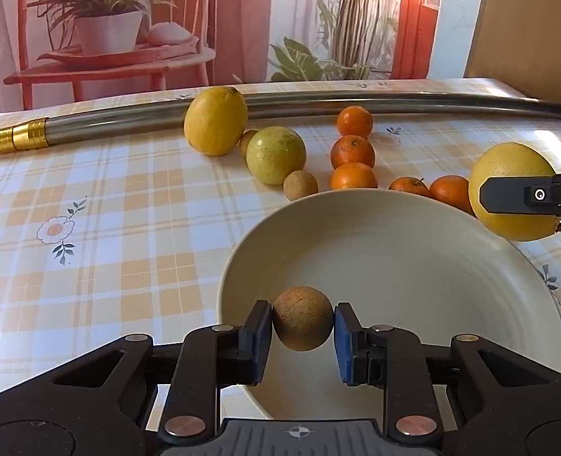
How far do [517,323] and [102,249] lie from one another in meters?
0.27

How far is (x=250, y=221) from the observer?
28.4 cm

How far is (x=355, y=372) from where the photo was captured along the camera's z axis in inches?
3.97

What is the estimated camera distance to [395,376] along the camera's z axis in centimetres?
7.7

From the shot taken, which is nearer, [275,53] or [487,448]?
[487,448]

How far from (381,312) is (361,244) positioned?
5.5cm

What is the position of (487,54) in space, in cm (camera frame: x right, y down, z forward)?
(42.0, -35.3, 66.4)

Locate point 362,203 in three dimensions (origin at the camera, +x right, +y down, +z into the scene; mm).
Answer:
(57, -17, 269)

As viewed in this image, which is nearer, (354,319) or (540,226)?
(354,319)

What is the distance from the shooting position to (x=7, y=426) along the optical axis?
0.170ft

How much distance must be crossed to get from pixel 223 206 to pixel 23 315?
0.544ft

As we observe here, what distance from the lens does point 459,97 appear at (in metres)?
0.45

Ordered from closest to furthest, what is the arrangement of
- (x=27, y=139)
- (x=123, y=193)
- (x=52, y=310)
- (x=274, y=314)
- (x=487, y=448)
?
(x=487, y=448) < (x=274, y=314) < (x=52, y=310) < (x=123, y=193) < (x=27, y=139)

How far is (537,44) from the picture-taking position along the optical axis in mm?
585

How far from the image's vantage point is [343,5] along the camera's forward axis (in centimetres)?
72.0

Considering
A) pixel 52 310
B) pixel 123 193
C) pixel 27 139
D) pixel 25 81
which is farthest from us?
pixel 25 81

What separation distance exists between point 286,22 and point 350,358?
0.78 meters

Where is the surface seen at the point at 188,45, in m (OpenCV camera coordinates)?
(-0.190, -0.368, 0.723)

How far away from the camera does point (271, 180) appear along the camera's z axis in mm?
307

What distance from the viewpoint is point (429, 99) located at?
443mm

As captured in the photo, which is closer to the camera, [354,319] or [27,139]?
[354,319]

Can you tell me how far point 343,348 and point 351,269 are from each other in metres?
0.14

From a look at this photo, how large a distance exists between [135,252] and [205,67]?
0.62 metres
